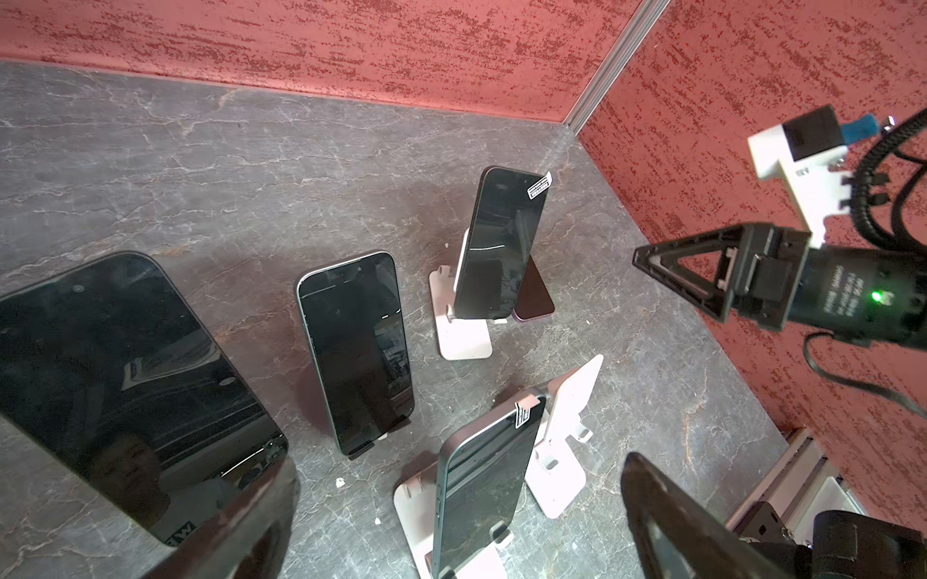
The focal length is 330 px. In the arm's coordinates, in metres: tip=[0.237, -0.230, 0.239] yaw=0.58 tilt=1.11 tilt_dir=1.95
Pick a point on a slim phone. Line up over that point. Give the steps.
Slim phone: at (484, 455)
Spot straight below the gripper: (357, 507)
Offset right in the picture ≈ 0.043 m
Offset up in the picture ≈ 0.017 m
Picture right, in the arm's axes = (cos(yaw), sin(yaw)) = (cos(0.58), sin(0.58)) = (0.836, 0.548)
Picture up, in the arm's axes = (-sin(yaw), cos(yaw)) = (-0.548, 0.836)
Move = offset right · picture right + offset up · picture up = 0.043 · (0.836, 0.548) + 0.017 · (-0.548, 0.836) = (0.027, 0.038) m
Target = tip + move = (0.237, -0.230) + (0.027, 0.038) = (0.264, -0.192) m
Length of the move = √(0.027² + 0.038²) = 0.047 m
Lined up before the move (within 0.02 m)? 0.047 ≥ 0.02, so no
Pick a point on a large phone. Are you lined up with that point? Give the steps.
Large phone: at (123, 389)
Spot straight below the gripper: (357, 507)
Offset right in the picture ≈ -0.132 m
Offset up in the picture ≈ 0.039 m
Picture right, in the arm's axes = (cos(yaw), sin(yaw)) = (cos(0.58), sin(0.58)) = (0.836, 0.548)
Picture up, in the arm's axes = (-sin(yaw), cos(yaw)) = (-0.548, 0.836)
Move = offset right · picture right + offset up · picture up = -0.132 · (0.836, 0.548) + 0.039 · (-0.548, 0.836) = (-0.132, -0.040) m
Target = tip + move = (0.237, -0.230) + (-0.132, -0.040) = (0.105, -0.270) m
Length of the move = √((-0.132)² + (-0.040)²) = 0.138 m
Lined up (within 0.02 m)? 0.138 ≥ 0.02, so no
